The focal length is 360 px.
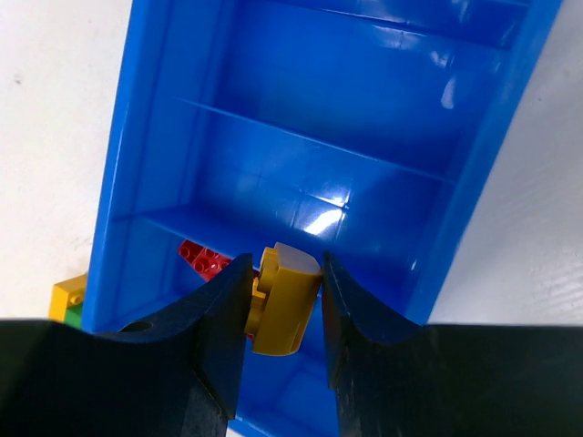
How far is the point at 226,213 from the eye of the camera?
0.922 ft

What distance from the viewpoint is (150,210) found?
246 millimetres

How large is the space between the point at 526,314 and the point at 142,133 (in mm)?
266

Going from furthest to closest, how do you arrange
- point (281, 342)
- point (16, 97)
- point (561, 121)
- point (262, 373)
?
point (16, 97), point (262, 373), point (561, 121), point (281, 342)

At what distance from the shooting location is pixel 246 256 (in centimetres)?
14.0

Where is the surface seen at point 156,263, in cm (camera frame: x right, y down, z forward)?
(-11.0, 3.7, 27.4)

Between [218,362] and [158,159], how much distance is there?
0.179 m

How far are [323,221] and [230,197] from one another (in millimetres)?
77

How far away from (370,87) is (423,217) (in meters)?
0.092

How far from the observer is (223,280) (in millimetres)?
110

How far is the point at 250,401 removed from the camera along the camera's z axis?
21.8 cm

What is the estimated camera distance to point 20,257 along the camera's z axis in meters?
0.372

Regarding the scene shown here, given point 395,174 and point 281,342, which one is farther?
point 395,174

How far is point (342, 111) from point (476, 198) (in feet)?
0.400

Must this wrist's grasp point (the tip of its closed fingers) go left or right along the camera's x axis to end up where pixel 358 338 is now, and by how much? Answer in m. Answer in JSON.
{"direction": "right", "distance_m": 0.017}

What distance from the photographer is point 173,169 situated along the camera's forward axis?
25.4 cm

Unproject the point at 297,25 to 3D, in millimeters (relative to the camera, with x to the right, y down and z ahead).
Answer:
(-1, -131, 243)

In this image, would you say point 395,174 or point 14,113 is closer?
point 395,174

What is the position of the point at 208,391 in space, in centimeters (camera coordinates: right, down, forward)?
(-2.1, 4.0, 8.1)

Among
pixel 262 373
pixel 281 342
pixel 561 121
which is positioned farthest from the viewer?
pixel 262 373

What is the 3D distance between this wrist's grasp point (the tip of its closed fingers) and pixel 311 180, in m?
0.116

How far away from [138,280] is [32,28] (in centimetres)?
26.2

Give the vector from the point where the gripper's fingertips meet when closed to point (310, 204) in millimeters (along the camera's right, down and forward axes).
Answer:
(14, -27, 109)

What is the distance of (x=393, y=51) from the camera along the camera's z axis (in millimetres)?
226

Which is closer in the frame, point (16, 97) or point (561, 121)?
point (561, 121)

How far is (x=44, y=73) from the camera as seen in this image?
12.91 inches

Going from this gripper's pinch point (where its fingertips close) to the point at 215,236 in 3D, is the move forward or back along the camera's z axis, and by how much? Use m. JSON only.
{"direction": "forward", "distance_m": 0.092}
